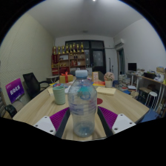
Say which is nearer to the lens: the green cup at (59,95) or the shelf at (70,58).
The green cup.
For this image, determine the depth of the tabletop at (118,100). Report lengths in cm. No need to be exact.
39 cm.
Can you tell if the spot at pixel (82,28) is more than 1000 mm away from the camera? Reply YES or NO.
YES.
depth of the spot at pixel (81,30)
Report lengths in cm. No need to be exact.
264 cm.
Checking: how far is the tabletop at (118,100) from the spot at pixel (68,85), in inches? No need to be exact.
24 in.
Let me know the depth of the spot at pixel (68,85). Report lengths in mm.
793 mm.
